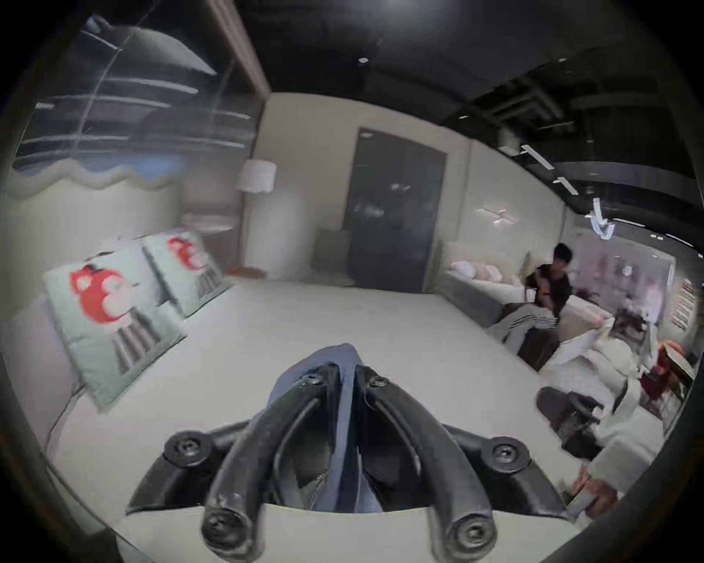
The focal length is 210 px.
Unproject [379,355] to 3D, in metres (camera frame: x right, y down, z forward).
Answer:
(0.095, 0.266, 0.706)

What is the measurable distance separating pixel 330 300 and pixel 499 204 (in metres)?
3.70

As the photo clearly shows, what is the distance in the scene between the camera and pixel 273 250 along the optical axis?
8.794 feet

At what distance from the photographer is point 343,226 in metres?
2.80

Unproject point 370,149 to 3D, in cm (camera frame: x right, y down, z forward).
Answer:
(24.9, -183.6, 252.8)

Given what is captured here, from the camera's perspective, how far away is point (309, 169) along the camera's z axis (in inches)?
97.71

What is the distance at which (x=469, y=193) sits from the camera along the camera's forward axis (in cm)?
291.1

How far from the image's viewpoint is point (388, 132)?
2.48 meters

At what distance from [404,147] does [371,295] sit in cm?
248.0

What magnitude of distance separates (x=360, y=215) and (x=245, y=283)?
202.9 cm

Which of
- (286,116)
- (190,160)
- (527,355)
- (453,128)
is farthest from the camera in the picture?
(453,128)

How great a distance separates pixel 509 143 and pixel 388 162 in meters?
2.47

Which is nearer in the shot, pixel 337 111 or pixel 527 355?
pixel 527 355

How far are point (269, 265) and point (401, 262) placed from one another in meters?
1.93

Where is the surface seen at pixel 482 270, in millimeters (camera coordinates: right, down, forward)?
(1937, -154, 2720)

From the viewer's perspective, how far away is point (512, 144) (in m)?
2.52

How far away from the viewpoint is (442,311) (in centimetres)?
122.9

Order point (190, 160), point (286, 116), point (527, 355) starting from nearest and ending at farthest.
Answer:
point (190, 160) < point (527, 355) < point (286, 116)

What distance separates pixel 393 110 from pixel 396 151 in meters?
0.70

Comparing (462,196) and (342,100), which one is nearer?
(342,100)

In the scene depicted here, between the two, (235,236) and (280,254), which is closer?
(235,236)

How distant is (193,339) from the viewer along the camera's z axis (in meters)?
0.57

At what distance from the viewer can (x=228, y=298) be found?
0.93m
